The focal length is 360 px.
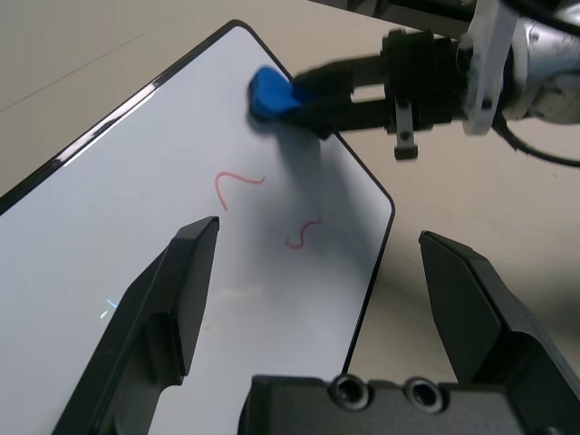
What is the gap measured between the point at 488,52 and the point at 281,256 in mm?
170

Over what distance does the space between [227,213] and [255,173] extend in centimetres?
3.9

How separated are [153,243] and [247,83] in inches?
5.48

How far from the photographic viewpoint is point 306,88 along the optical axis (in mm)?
261

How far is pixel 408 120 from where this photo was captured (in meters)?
0.218

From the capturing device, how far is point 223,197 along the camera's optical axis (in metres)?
0.230

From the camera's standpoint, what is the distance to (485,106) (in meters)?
0.199

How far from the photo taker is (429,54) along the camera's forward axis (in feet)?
0.678

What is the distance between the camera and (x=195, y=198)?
21.6 centimetres

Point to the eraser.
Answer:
(269, 95)

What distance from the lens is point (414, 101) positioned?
21.9 cm

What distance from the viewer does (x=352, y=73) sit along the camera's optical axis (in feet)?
0.801

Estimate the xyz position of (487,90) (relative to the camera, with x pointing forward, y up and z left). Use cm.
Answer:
(19.1, 7.0, -10.6)

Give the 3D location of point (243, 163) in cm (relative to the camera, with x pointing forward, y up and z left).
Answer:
(24.6, 3.9, 3.2)

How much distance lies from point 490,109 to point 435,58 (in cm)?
4.3
